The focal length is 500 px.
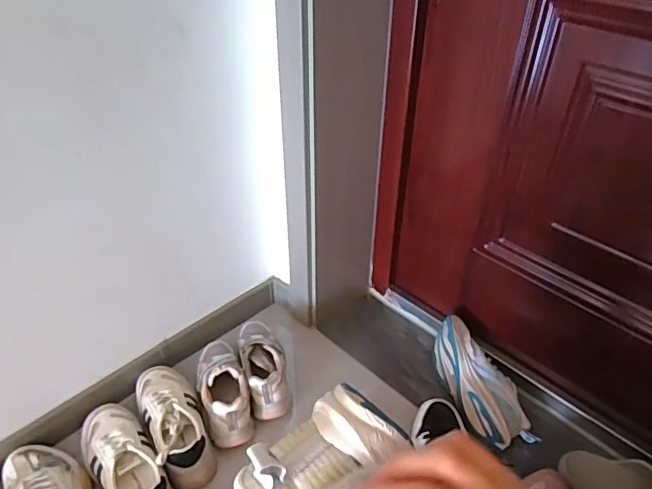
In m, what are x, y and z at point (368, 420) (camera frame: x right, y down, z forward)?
(0.025, 0.101, 0.284)

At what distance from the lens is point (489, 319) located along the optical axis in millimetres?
1020

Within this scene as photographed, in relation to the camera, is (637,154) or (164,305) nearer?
(637,154)

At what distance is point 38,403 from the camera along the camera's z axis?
2.873 ft

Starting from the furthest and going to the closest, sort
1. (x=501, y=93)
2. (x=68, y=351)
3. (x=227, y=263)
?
(x=227, y=263)
(x=68, y=351)
(x=501, y=93)

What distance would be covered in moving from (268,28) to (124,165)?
0.32 meters

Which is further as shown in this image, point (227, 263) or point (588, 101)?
point (227, 263)

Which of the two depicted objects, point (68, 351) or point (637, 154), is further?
point (68, 351)

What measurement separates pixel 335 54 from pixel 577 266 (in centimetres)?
53.7

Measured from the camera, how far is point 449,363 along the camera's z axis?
96.5 centimetres

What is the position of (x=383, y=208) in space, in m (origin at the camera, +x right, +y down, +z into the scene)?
(0.124, -0.078, 1.064)

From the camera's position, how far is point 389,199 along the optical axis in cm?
104.4

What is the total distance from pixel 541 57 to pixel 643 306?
423mm

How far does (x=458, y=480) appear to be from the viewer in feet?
0.73

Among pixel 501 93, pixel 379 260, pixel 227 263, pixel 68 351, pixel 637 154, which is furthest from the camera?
pixel 379 260

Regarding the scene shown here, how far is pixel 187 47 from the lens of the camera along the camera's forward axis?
76.7 centimetres

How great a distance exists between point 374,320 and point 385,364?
0.13m

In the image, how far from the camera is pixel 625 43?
0.65 metres

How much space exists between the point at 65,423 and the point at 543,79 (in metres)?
0.98

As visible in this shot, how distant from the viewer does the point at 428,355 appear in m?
1.06

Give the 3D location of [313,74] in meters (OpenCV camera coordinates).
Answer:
(-0.019, -0.267, 0.782)

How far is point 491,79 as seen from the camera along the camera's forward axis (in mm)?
797

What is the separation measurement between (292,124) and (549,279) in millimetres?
531
